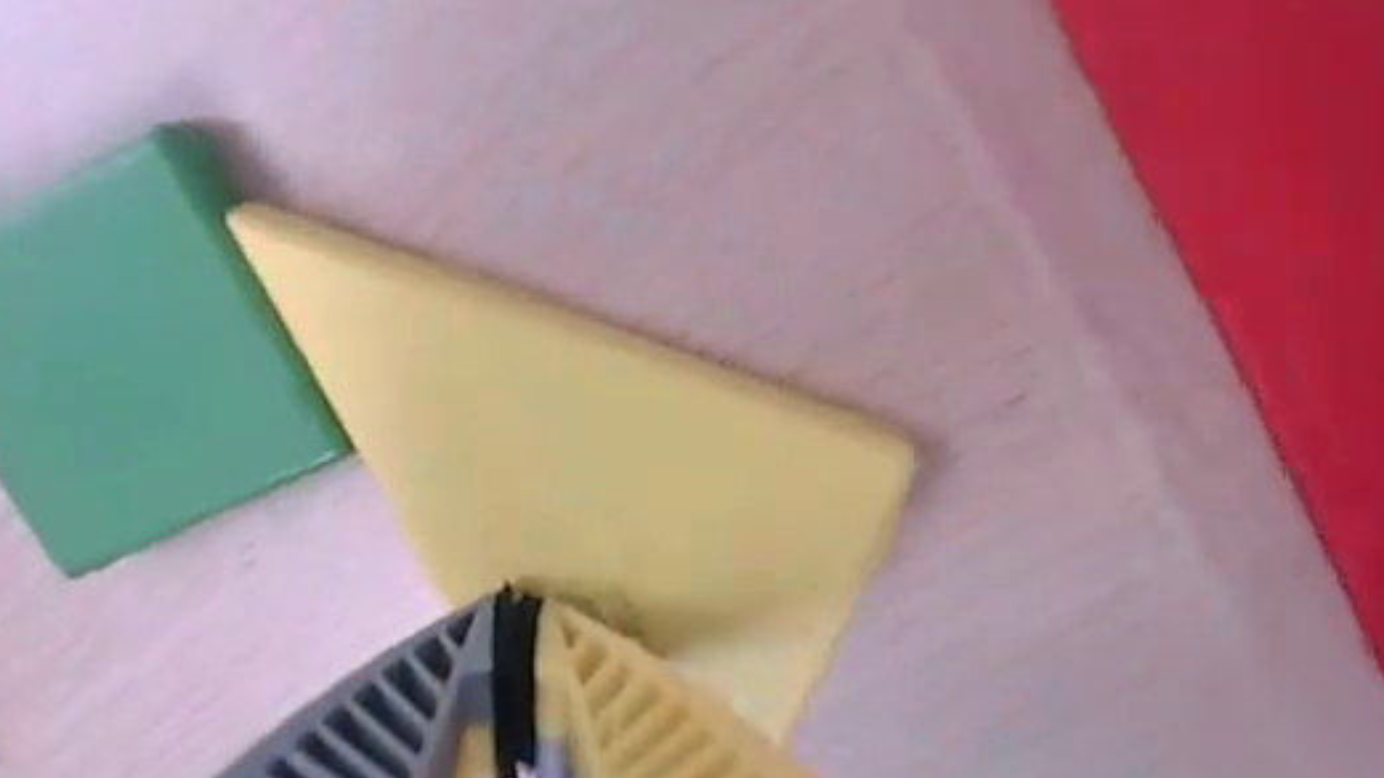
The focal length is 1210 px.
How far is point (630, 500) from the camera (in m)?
0.125
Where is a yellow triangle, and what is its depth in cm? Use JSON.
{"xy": [561, 455], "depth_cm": 12.4}
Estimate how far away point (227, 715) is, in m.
0.140
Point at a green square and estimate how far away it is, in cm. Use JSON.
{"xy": [102, 335], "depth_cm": 11.9}
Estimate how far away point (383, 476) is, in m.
0.127
